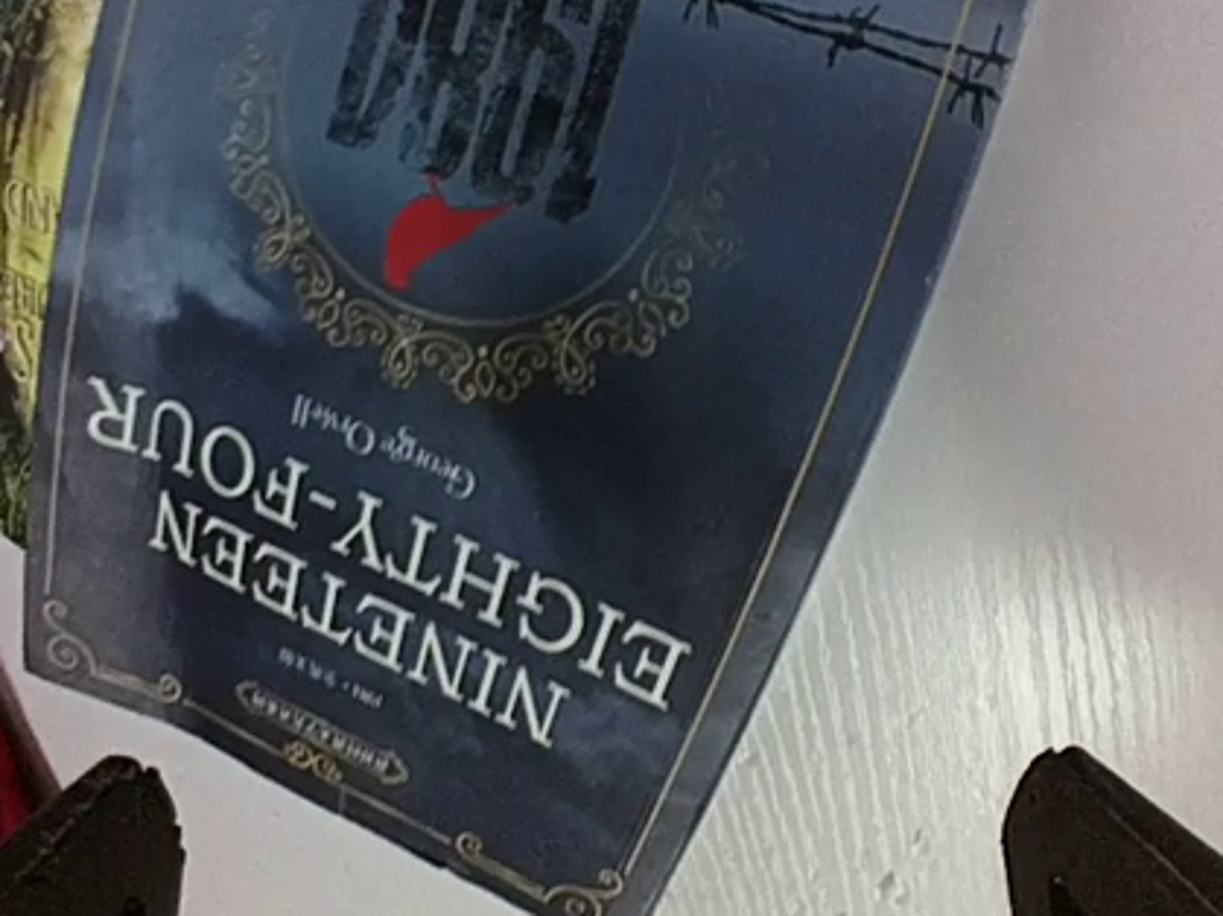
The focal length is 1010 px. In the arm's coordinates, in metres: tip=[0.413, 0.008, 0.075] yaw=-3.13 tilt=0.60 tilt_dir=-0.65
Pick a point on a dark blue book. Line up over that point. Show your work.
Dark blue book: pixel (553, 56)
Where the gripper would land: (801, 616)
Offset right in the picture ≈ -0.036 m
Offset up in the picture ≈ 0.083 m
Picture right, in the arm's axes = (cos(yaw), sin(yaw)) = (cos(-3.13), sin(-3.13)) = (-1.000, -0.012)
Picture up, in the arm's axes = (-sin(yaw), cos(yaw)) = (0.012, -1.000)
Move = offset right × picture right + offset up × picture up = -0.036 × (-1.000, -0.012) + 0.083 × (0.012, -1.000) = (0.037, -0.083) m
Target = tip + move = (0.413, 0.008) + (0.037, -0.083) = (0.450, -0.075) m
Length of the move = √(0.037² + (-0.083)²) = 0.091 m
Already lined up (within 0.02 m)? 0.091 ≥ 0.02, so no
